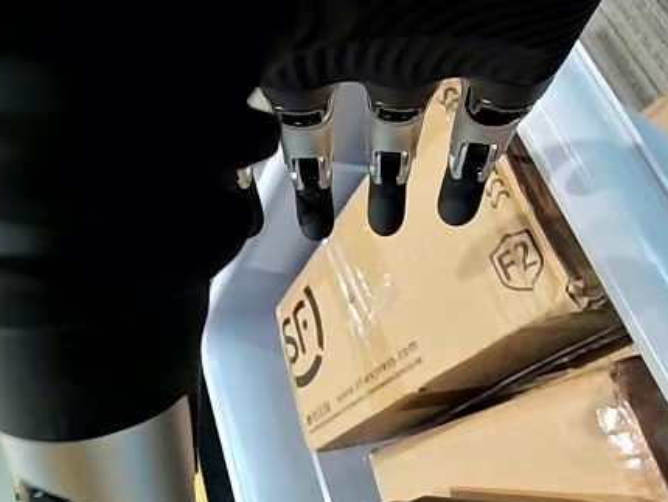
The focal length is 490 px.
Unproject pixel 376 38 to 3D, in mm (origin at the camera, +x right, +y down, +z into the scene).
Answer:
(6, -30, 74)

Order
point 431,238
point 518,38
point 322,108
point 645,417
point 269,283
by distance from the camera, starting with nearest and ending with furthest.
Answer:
point 518,38 → point 322,108 → point 645,417 → point 431,238 → point 269,283

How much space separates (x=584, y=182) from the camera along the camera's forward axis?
16.7 centimetres

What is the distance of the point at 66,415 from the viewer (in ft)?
0.199

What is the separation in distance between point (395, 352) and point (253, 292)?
17.9 centimetres

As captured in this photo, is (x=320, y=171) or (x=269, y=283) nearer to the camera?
(x=320, y=171)

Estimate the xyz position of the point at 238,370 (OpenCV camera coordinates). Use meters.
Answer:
(-0.091, 0.114, 0.459)

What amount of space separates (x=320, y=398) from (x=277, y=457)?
106 mm

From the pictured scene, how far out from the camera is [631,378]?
22.3 cm

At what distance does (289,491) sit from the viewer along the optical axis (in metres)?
0.425

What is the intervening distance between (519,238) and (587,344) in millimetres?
83

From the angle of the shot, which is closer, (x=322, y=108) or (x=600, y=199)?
(x=322, y=108)

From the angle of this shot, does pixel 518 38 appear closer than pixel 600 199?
Yes

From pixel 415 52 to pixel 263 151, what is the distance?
0.031m

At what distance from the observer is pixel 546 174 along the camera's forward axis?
0.585 ft

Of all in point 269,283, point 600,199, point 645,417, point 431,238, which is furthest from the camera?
point 269,283

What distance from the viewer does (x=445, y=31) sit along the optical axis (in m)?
0.074

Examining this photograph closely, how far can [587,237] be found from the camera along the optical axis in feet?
0.538

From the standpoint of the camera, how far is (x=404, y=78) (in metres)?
0.087

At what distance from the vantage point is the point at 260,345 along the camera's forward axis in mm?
468

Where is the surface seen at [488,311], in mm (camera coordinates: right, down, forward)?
(79, 31, 245)

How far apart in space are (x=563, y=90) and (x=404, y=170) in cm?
7.2

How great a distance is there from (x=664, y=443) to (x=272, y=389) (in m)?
0.329
